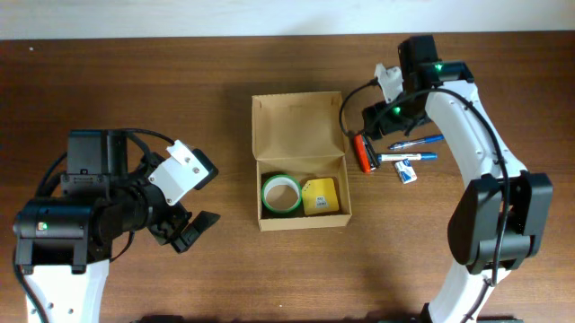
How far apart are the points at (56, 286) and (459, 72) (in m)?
0.58
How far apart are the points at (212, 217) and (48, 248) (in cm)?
22.8
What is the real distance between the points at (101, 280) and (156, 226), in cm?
14.9
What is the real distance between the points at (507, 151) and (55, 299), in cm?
52.9
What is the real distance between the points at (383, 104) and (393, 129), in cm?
5.3
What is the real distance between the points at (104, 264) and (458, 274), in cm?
46.2
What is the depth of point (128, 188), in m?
0.51
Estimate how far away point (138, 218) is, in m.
0.50
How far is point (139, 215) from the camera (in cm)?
50.2
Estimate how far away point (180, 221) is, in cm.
53.9
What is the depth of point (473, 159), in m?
0.52
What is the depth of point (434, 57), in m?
0.69
